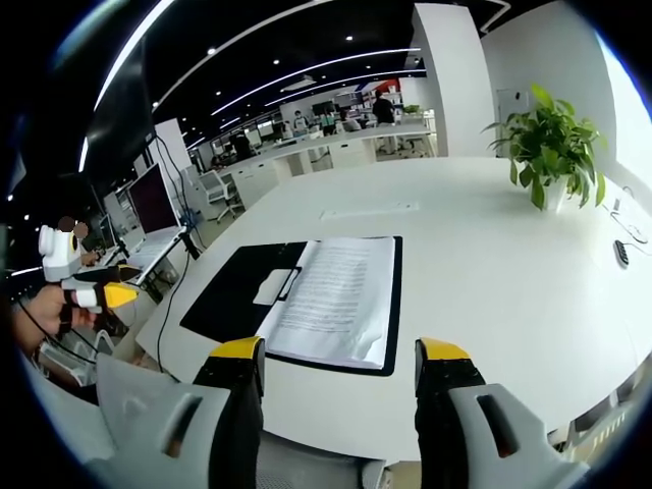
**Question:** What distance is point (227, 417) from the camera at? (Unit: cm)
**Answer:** It's about 4.4 cm away.

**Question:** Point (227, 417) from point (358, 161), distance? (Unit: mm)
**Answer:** They're about 2564 mm apart.

